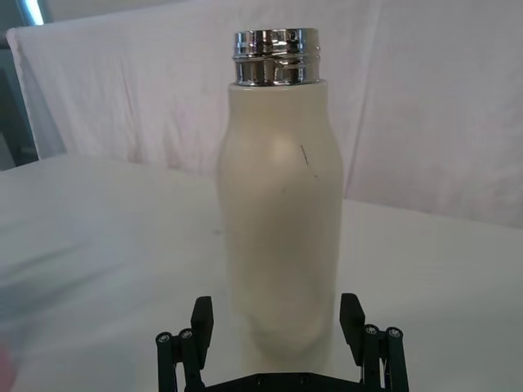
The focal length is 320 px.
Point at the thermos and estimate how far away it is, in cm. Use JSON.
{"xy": [279, 212], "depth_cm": 15.0}
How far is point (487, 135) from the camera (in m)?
0.402
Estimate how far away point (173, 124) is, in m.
0.662
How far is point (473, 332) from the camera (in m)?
0.257
